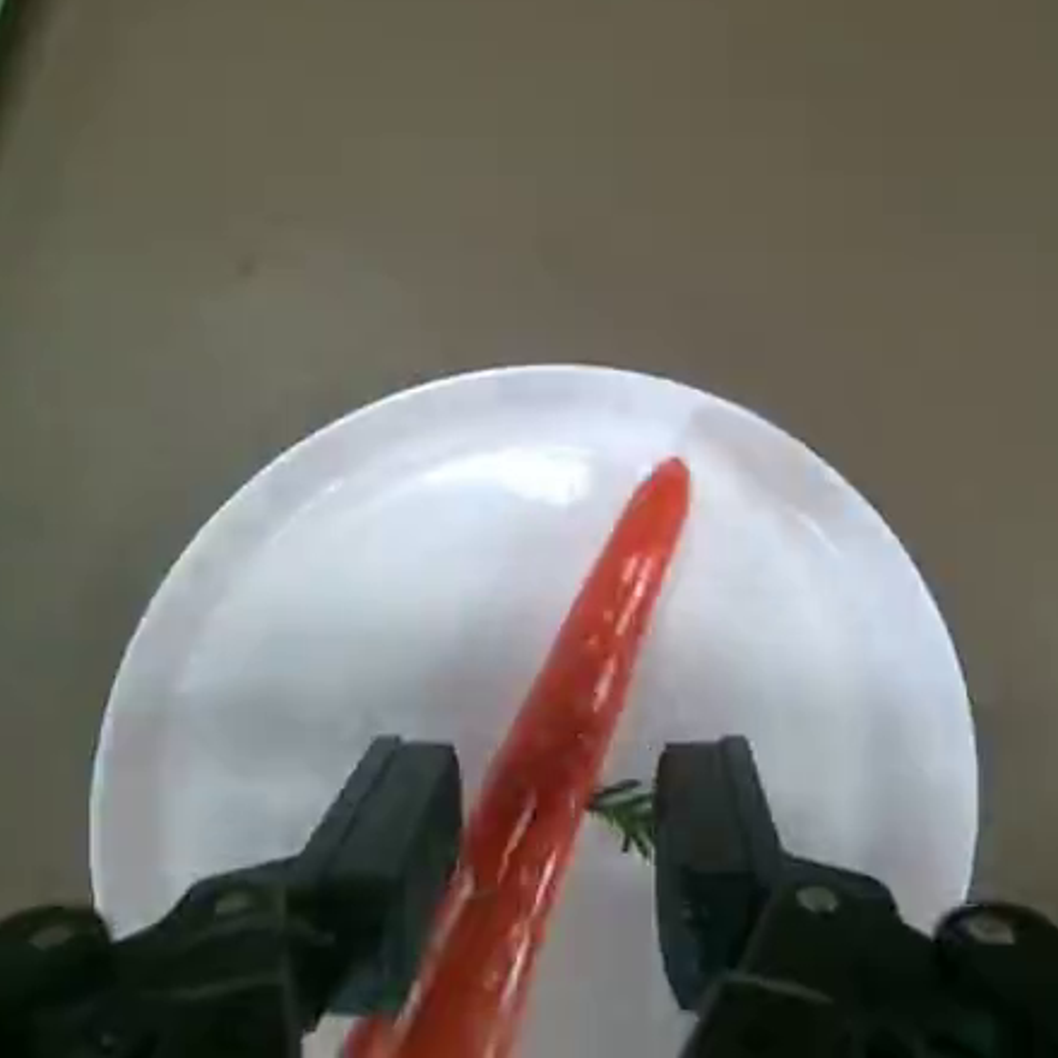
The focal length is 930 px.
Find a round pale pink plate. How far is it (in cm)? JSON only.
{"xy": [381, 587], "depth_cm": 20.3}
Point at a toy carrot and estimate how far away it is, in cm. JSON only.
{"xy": [465, 1003], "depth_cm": 18.2}
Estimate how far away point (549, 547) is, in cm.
20.9
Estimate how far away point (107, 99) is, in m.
0.21
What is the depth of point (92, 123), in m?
0.21
